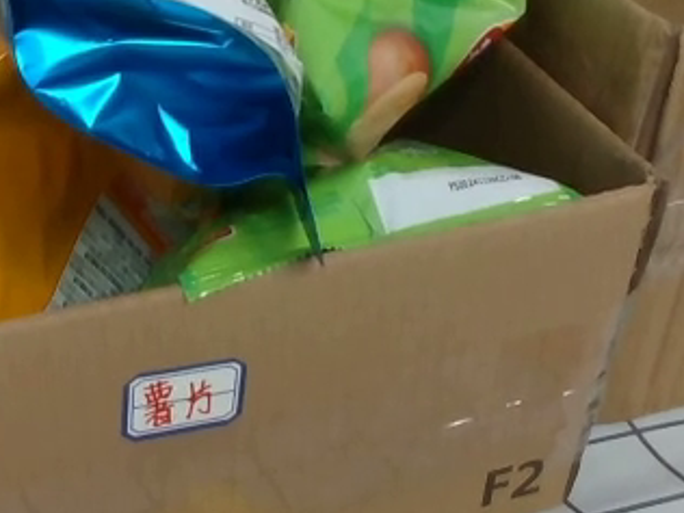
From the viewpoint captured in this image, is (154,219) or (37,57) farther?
(154,219)

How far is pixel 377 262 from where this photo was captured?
38.5 cm

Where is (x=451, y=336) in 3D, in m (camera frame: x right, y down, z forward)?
(0.034, 0.025, 0.418)

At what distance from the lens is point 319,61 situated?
0.405 m

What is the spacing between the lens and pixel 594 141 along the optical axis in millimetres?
451

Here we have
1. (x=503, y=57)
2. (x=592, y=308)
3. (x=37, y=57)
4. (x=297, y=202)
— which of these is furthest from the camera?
(x=503, y=57)

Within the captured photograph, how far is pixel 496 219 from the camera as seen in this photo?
402 millimetres

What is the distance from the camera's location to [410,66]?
0.427 metres

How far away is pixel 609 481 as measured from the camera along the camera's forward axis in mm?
531

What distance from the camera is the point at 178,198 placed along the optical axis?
0.452 m

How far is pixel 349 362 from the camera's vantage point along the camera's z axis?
40.5 cm

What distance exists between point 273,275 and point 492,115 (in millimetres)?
161

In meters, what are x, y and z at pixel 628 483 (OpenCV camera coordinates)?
(0.112, 0.090, 0.530)

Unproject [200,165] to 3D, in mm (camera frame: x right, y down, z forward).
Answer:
(-37, -24, 342)

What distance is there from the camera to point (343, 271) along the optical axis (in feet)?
1.250

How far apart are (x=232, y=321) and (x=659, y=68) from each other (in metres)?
0.168

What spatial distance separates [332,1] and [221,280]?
0.107m

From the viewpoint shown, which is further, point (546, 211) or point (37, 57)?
point (546, 211)

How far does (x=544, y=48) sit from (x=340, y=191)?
0.395 ft

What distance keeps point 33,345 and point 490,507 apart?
0.213 meters

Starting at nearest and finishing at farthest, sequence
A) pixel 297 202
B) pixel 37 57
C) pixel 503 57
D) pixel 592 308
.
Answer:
pixel 37 57
pixel 297 202
pixel 592 308
pixel 503 57

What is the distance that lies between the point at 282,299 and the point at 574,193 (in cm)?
10.9

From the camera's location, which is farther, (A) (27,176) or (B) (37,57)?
(A) (27,176)
